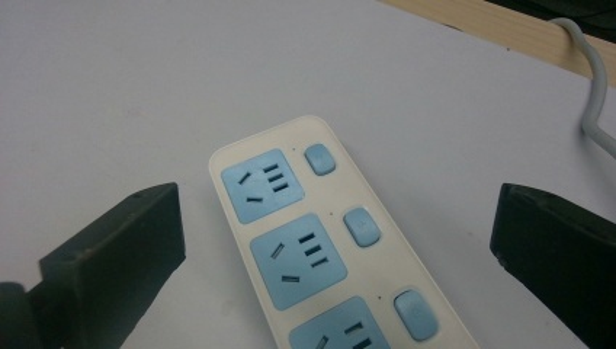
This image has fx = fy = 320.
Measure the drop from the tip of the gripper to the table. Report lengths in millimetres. ~67 mm
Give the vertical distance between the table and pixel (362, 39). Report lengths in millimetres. ~0 mm
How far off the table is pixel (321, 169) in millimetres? ~30 mm
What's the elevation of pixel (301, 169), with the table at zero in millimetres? ~29 mm
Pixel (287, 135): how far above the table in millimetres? ~29 mm
